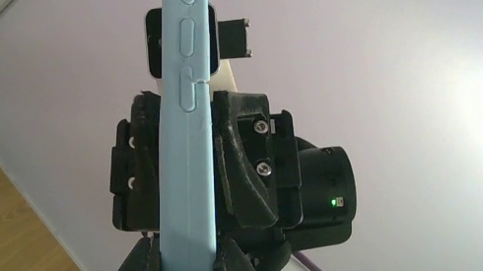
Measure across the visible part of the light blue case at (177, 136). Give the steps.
Actual size ≈ 1.2 cm
Edge pixels: (160, 136), (211, 136)
Size in pixels = 211 - 160 = 51 px
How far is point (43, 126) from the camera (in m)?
0.73
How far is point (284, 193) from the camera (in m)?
0.21
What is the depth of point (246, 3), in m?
0.62
